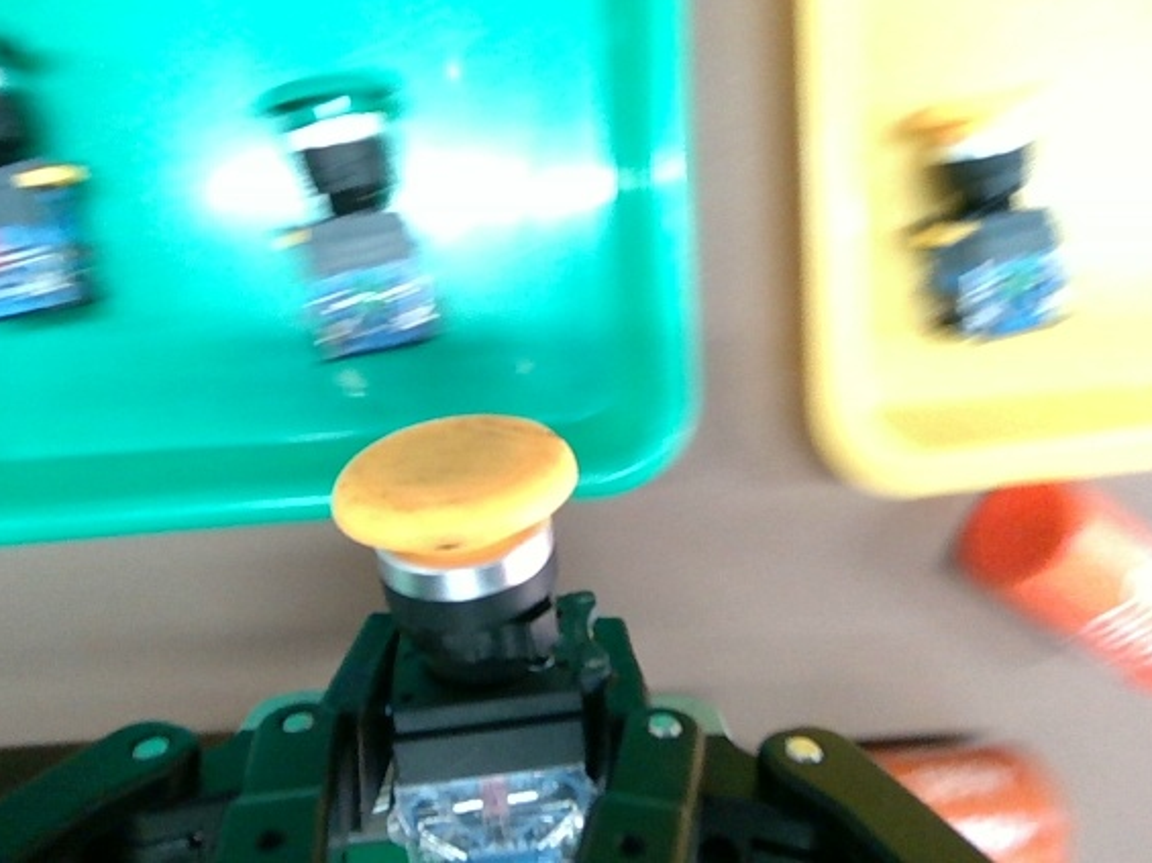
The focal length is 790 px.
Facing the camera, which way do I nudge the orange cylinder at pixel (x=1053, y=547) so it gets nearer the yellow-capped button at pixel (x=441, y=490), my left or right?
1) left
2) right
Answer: 2) right
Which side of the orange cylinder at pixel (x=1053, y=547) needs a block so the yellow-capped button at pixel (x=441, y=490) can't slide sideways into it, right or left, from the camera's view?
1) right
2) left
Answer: 2) left
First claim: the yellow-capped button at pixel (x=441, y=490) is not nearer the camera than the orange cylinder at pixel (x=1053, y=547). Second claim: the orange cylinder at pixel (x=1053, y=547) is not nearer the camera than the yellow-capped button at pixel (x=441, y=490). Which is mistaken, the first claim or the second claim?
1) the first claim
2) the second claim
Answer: 1) the first claim
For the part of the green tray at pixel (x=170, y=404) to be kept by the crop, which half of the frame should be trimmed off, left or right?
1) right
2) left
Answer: 1) right
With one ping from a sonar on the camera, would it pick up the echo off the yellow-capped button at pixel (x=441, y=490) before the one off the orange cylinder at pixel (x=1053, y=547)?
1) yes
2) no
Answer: 1) yes
